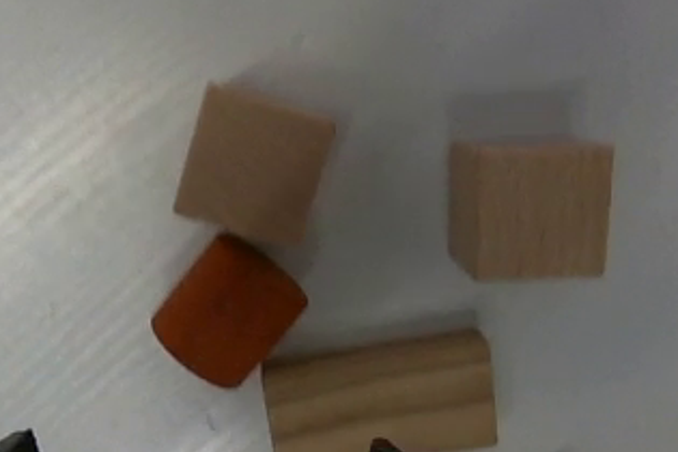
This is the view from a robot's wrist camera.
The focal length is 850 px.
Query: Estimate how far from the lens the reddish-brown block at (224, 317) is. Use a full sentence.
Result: Looking through the camera, the reddish-brown block at (224, 317) is about 0.203 m away.
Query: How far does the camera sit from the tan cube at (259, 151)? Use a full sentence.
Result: The z-distance from the camera to the tan cube at (259, 151) is 0.189 m.
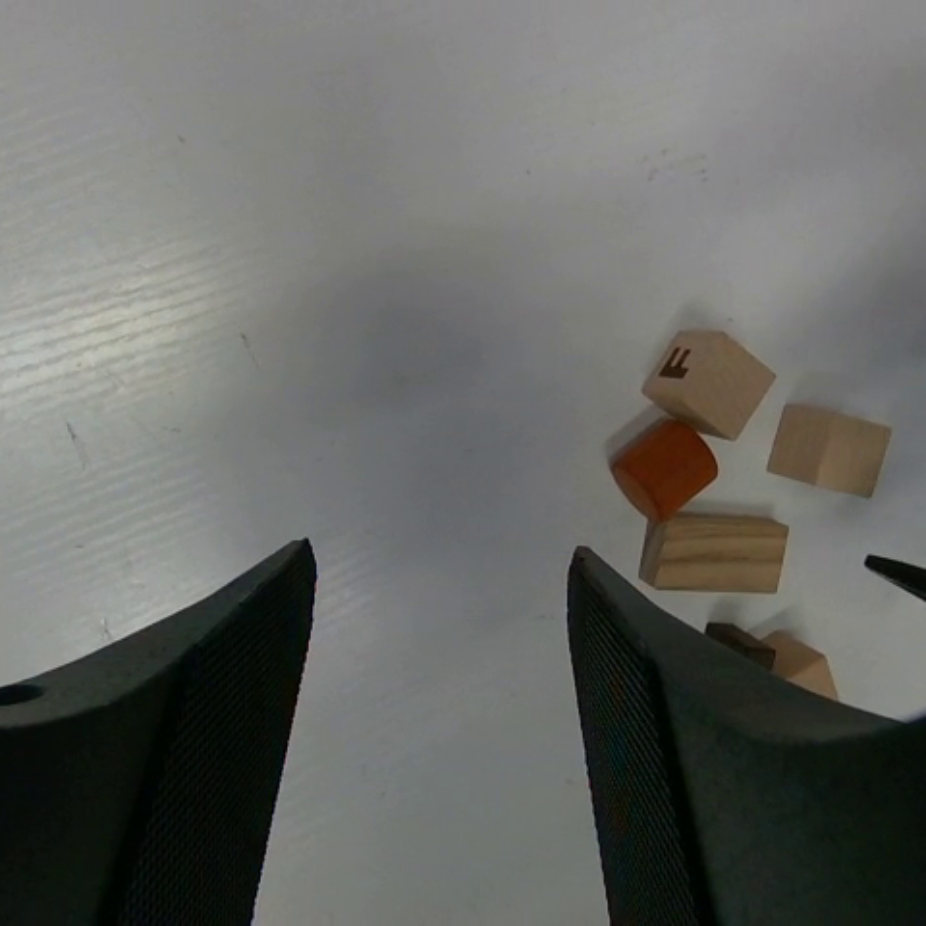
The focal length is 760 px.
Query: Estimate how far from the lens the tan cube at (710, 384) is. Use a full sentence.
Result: Looking through the camera, the tan cube at (710, 384) is about 0.274 m away.
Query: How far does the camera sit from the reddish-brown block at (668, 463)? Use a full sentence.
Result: The z-distance from the camera to the reddish-brown block at (668, 463) is 0.280 m.
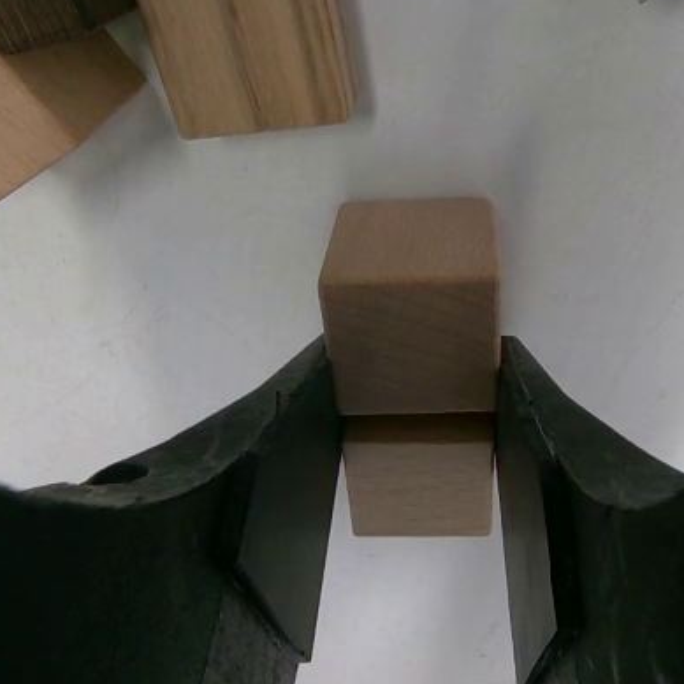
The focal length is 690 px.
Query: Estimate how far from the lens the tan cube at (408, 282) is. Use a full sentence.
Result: Looking through the camera, the tan cube at (408, 282) is about 0.112 m away.
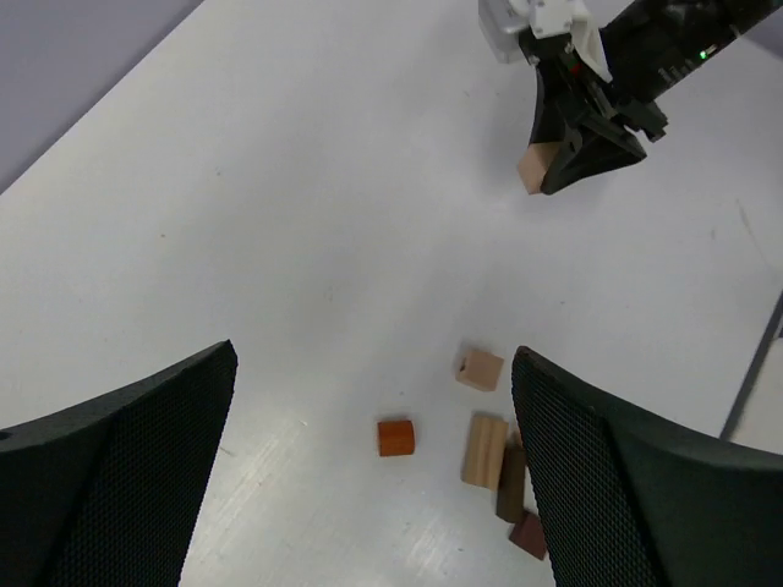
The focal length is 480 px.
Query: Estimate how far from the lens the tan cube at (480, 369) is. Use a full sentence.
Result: Looking through the camera, the tan cube at (480, 369) is about 0.423 m away.
